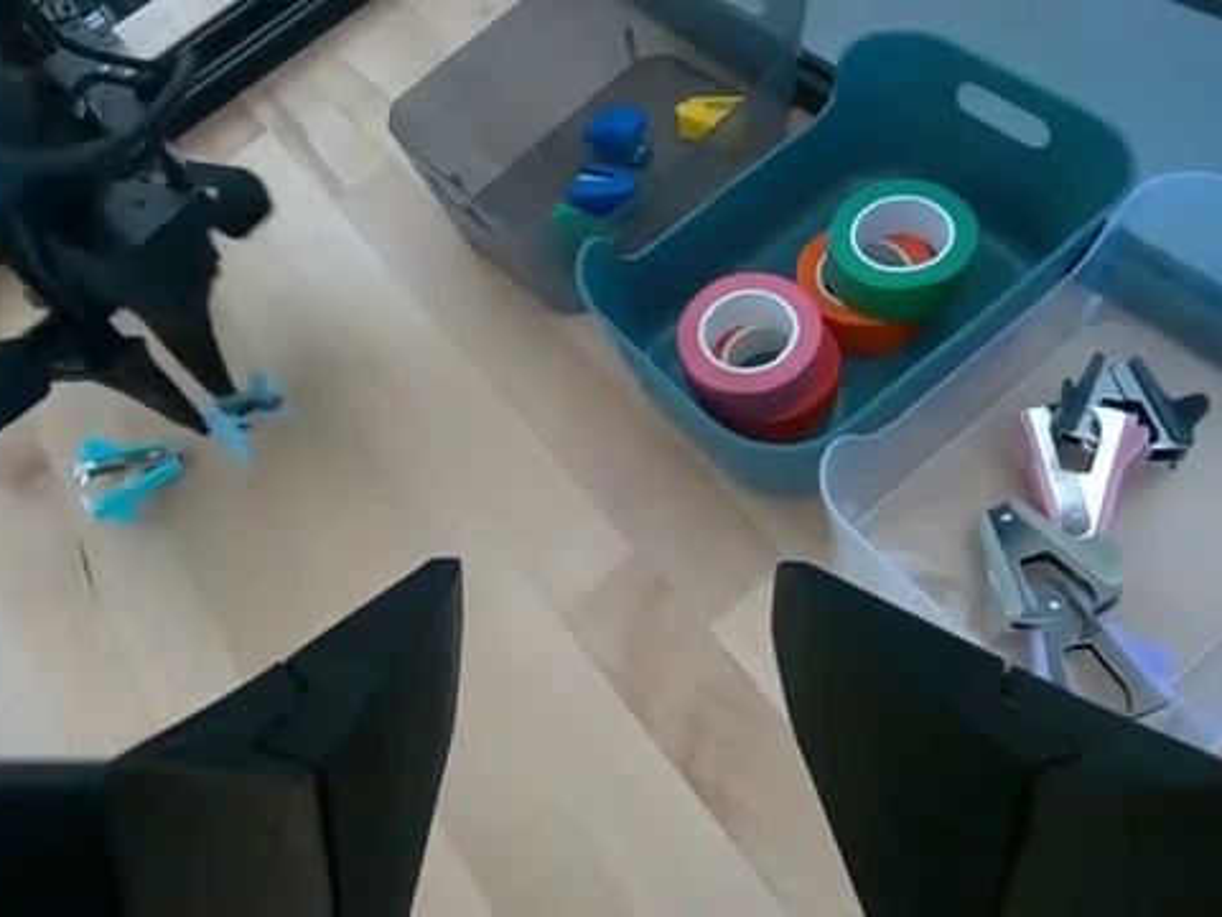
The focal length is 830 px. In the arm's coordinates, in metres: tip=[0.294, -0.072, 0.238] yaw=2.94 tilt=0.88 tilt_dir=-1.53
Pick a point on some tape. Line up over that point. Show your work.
Tape: at (899, 207)
Where the gripper would land: (751, 795)
Error right in the image: about 0.094 m
Error up in the image: about 0.239 m
Image right, in the arm's axes = (cos(yaw), sin(yaw)) = (cos(2.94), sin(2.94)) = (-0.980, 0.200)
Image up, in the arm's axes = (-sin(yaw), cos(yaw)) = (-0.200, -0.980)
Move = error right * image right + error up * image up = 0.094 * (-0.980, 0.200) + 0.239 * (-0.200, -0.980) = (-0.140, -0.215) m
New position = tip + move = (0.294, -0.072) + (-0.140, -0.215) = (0.154, -0.287) m
Distance to move = sqrt((-0.140)^2 + (-0.215)^2) = 0.257 m
Lined up before moving (within 0.02 m)? 0.257 >= 0.02, so no
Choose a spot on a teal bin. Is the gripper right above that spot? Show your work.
Teal bin: at (935, 118)
Where the gripper would land: (751, 795)
Error right in the image: about 0.120 m
Error up in the image: about 0.290 m
Image right, in the arm's axes = (cos(yaw), sin(yaw)) = (cos(2.94), sin(2.94)) = (-0.980, 0.200)
Image up, in the arm's axes = (-sin(yaw), cos(yaw)) = (-0.200, -0.980)
Move = error right * image right + error up * image up = 0.120 * (-0.980, 0.200) + 0.290 * (-0.200, -0.980) = (-0.176, -0.260) m
New position = tip + move = (0.294, -0.072) + (-0.176, -0.260) = (0.118, -0.332) m
Distance to move = sqrt((-0.176)^2 + (-0.260)^2) = 0.314 m
Lined up (within 0.02 m)? 0.314 >= 0.02, so no
